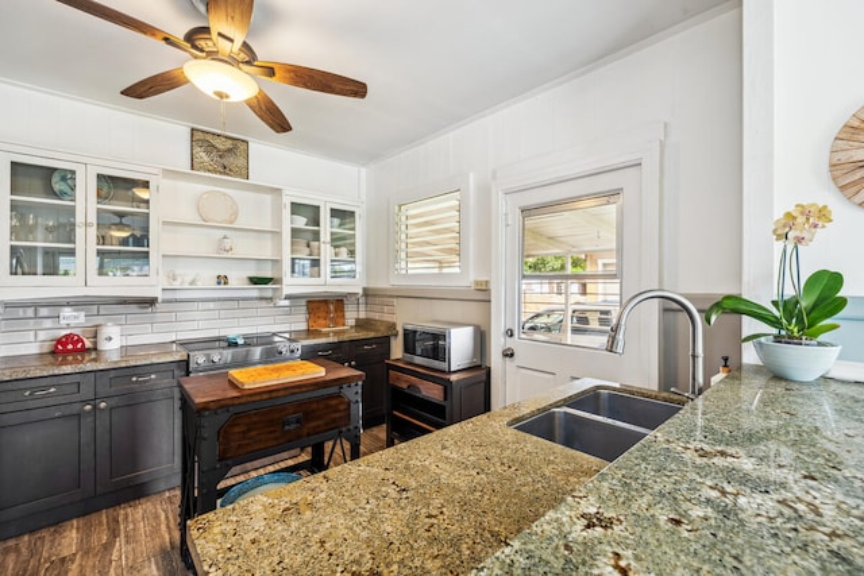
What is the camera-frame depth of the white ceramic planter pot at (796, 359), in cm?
122.0
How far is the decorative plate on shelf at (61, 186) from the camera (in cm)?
250.6
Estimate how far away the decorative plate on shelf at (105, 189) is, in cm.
262.1
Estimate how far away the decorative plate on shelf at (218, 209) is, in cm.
330.3
